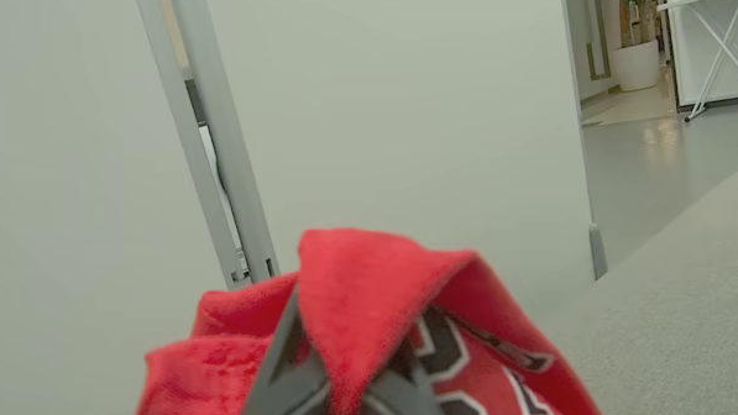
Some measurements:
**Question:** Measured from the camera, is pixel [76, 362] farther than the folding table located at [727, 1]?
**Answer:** No.

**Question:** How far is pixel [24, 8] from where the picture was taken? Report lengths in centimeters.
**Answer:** Estimated at 57.9 cm.

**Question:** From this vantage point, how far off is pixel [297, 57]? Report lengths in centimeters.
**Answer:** I'd say 83.1 cm.

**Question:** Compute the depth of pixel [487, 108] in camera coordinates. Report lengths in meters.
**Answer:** 1.169 m or so.

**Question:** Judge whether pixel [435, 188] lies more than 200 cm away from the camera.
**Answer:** No.

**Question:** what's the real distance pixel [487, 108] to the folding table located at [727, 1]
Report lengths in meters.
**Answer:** Around 3.055 m, point to point.

